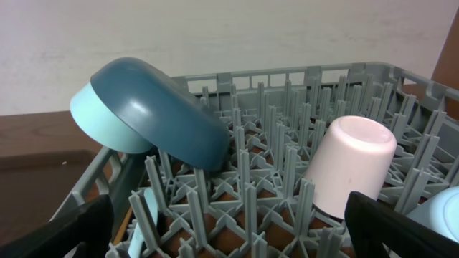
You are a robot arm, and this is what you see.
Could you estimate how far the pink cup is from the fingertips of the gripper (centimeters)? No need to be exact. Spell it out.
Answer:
fifteen centimetres
